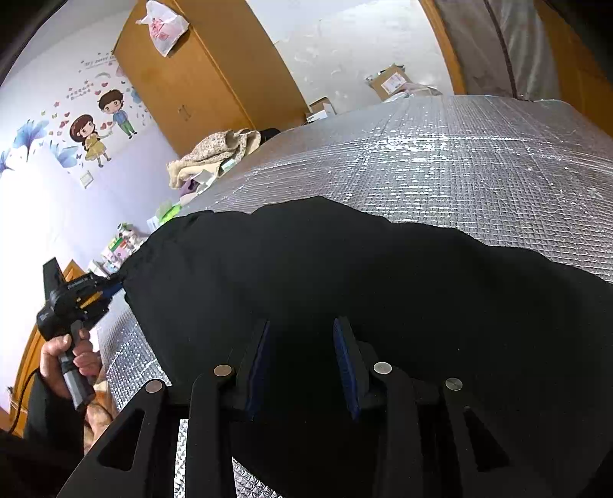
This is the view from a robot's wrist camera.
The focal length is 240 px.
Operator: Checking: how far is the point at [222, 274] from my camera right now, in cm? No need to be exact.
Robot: 19 centimeters.
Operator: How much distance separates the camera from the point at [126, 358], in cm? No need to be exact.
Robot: 21 centimeters.
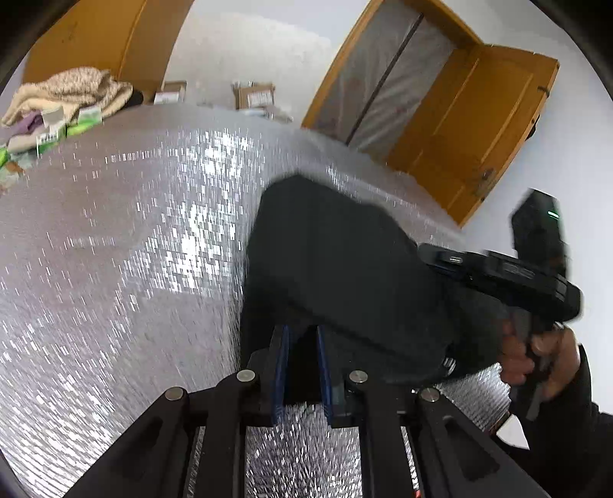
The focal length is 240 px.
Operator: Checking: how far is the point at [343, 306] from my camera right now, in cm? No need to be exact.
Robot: 16 centimeters.
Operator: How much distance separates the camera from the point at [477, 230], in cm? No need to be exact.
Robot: 99 centimeters.
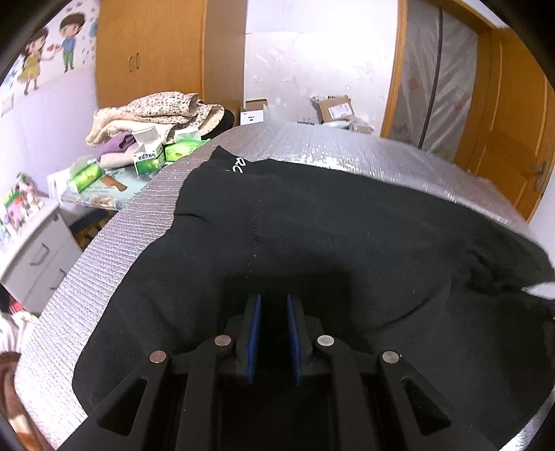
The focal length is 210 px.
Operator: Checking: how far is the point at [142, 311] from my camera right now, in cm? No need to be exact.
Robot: 10 centimeters.
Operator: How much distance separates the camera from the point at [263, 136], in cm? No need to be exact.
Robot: 40 centimeters.
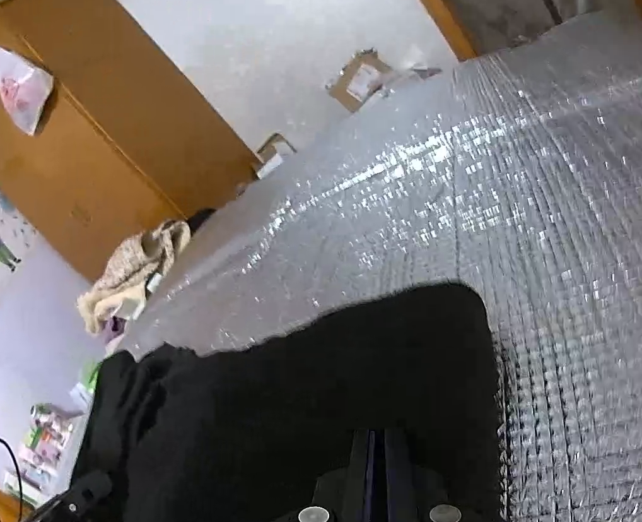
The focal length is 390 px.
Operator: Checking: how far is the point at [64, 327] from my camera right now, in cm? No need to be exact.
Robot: 156 centimeters.
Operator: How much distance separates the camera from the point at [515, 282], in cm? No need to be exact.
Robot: 15 centimeters.
